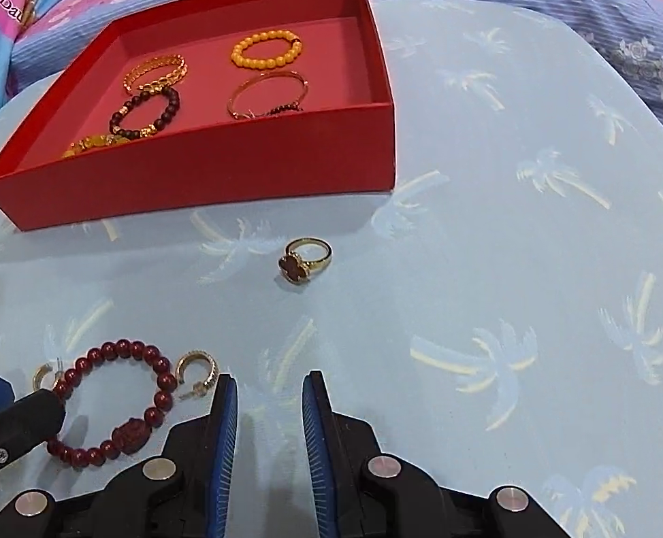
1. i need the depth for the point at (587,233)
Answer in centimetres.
18.0cm
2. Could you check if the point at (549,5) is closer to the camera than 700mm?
yes
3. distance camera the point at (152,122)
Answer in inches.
10.7in
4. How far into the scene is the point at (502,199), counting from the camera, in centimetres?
19.6cm
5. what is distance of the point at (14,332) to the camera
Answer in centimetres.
18.1cm
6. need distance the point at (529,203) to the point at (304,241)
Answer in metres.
0.114m
